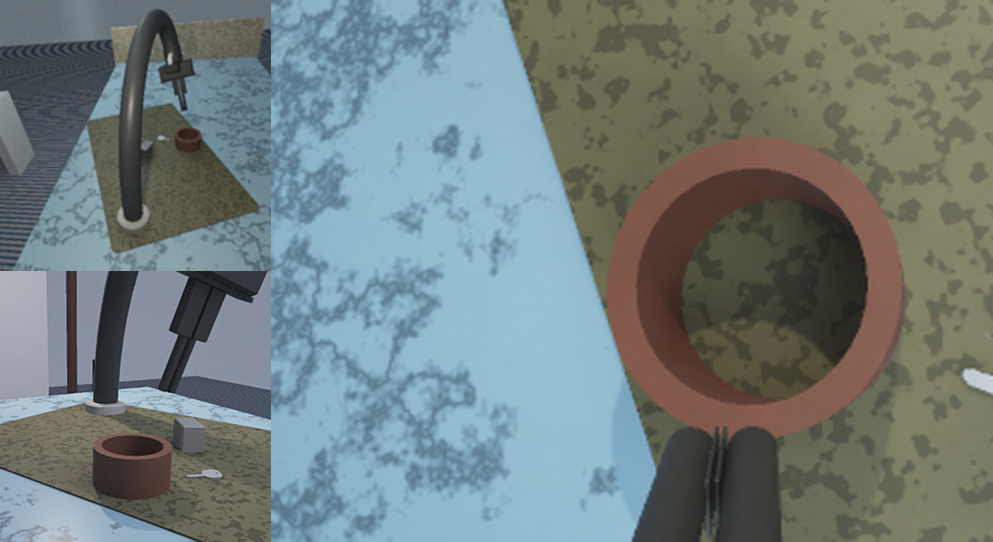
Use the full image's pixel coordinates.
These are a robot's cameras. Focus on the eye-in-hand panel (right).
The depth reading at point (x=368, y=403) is 34.6 cm.
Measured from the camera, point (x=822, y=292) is 27.4 cm away.
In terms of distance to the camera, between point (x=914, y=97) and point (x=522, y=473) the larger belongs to point (x=522, y=473).
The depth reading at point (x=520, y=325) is 32.3 cm.
